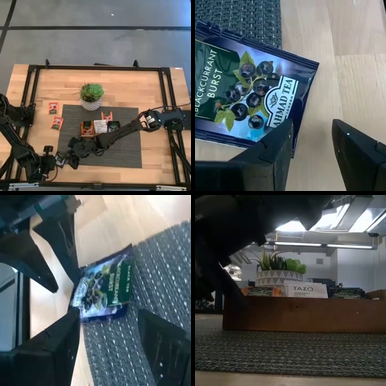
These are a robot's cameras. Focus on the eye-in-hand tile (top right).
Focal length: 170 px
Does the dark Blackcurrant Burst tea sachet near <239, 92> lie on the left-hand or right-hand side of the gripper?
left

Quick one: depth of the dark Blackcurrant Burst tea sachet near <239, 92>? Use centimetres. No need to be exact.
10

